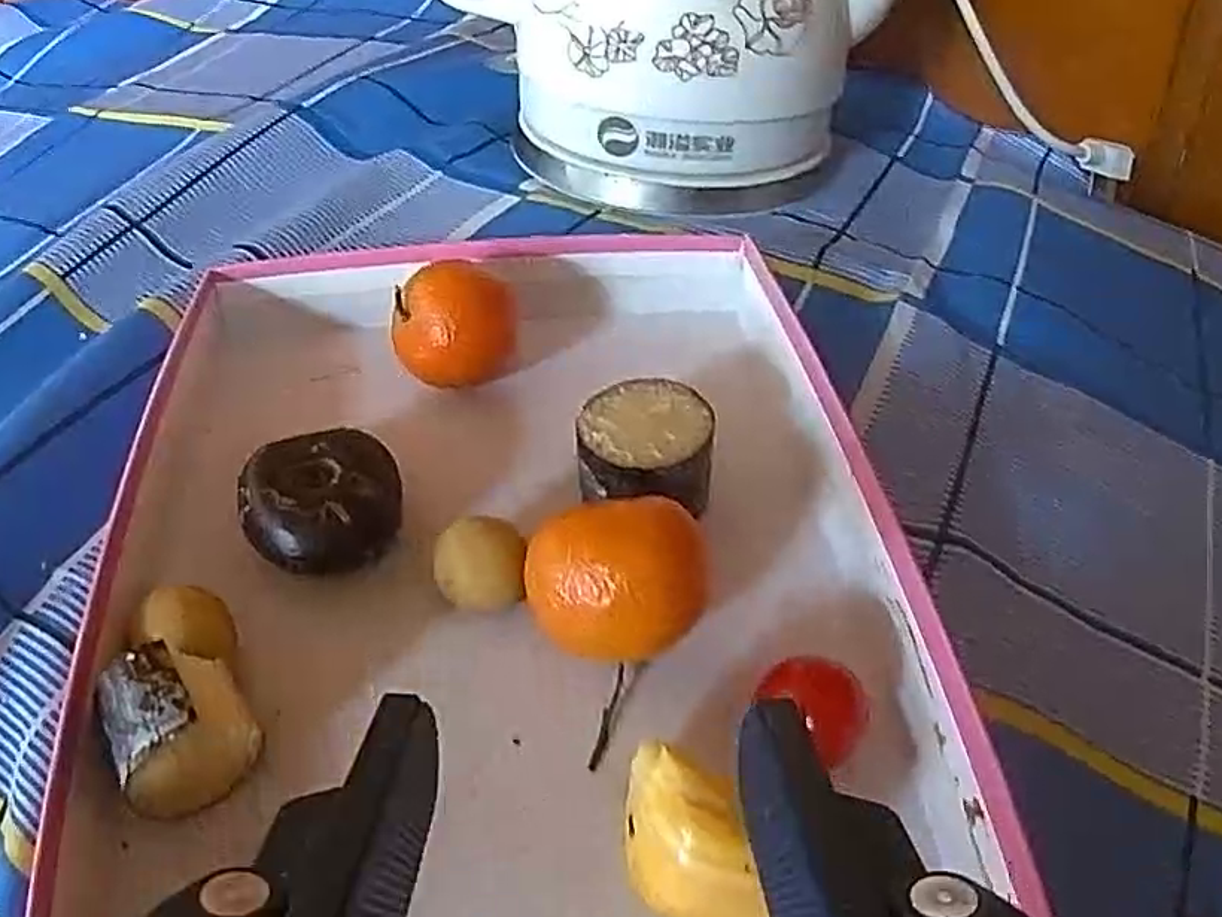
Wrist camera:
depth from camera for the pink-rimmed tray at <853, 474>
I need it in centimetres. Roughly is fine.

Roughly 22 centimetres.

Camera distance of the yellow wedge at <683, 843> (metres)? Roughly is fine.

Somewhere near 0.15 metres.

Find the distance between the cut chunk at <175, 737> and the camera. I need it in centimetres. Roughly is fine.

I'd say 16 centimetres.

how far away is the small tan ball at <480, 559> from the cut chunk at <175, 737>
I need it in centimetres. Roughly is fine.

Best guess: 8 centimetres.

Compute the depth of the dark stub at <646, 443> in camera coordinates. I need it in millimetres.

That's 230 millimetres.

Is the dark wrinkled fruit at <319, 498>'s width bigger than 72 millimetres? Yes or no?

no

